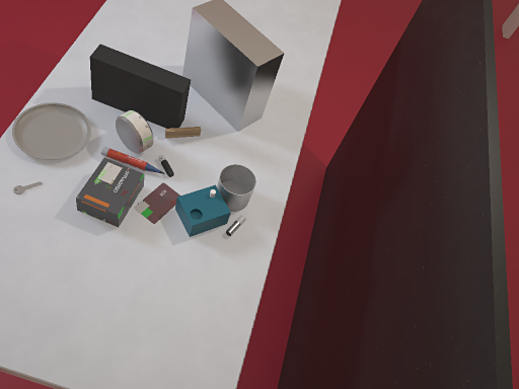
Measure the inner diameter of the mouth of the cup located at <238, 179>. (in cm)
7.2
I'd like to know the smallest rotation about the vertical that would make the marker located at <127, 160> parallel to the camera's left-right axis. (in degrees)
16
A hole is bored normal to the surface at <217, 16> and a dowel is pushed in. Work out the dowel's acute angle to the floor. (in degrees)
90
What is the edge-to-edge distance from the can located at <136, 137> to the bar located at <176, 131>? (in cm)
4.8
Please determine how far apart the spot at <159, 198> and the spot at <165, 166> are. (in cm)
7.1
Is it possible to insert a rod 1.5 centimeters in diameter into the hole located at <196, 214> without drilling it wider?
Yes.
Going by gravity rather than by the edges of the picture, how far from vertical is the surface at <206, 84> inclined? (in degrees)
0
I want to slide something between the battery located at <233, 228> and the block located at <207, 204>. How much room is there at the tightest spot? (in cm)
1.0
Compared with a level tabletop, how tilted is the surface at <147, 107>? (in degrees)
90
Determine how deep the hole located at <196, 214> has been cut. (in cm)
1.1
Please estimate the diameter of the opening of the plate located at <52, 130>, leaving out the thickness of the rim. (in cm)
14.0
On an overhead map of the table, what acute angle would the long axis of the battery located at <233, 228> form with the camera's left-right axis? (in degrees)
55
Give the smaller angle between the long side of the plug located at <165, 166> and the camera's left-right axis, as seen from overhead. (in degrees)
59
